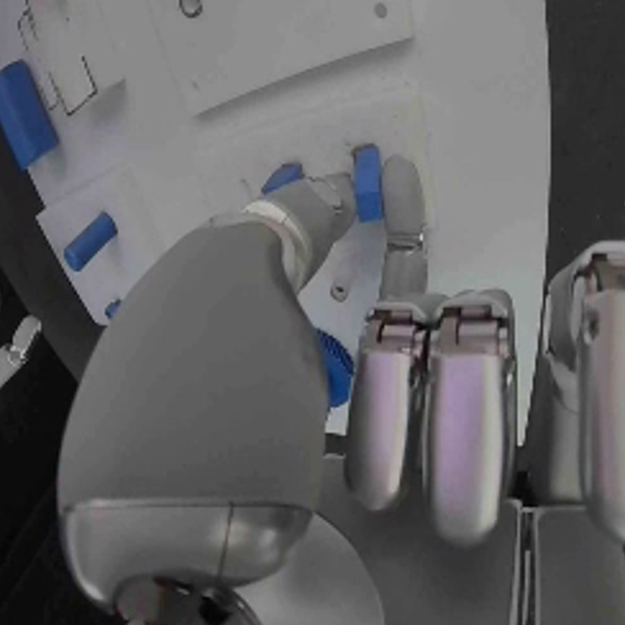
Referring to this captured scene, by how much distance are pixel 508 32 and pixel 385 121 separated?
5.4cm

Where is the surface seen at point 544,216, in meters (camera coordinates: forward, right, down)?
(0.125, 0.098, -0.030)

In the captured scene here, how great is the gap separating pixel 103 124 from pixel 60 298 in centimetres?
26.5

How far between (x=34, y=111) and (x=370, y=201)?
237mm

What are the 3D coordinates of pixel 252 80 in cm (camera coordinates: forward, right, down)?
(13.2, -2.6, -7.7)

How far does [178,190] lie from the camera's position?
0.192 m

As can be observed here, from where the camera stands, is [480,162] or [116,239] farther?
[116,239]

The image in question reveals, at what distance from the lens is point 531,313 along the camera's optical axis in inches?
5.99

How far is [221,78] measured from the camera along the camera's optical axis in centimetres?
13.6

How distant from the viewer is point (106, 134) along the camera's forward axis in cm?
18.8

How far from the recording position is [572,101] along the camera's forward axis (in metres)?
0.100

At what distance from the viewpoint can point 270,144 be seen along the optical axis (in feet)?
0.486

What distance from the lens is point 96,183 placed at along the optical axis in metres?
0.206

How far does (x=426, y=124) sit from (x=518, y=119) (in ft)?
0.120

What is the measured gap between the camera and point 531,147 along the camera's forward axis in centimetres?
11.2

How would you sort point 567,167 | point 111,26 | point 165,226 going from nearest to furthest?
point 567,167 < point 111,26 < point 165,226

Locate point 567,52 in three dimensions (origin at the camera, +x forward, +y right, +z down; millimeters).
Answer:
(91, 93, -74)

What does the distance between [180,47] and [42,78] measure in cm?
12.6

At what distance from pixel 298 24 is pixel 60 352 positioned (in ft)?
1.850

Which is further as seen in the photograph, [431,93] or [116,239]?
[116,239]

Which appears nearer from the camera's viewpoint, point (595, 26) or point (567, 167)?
point (595, 26)

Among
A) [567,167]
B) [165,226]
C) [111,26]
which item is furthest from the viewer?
[165,226]

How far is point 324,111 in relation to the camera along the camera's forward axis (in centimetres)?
13.3
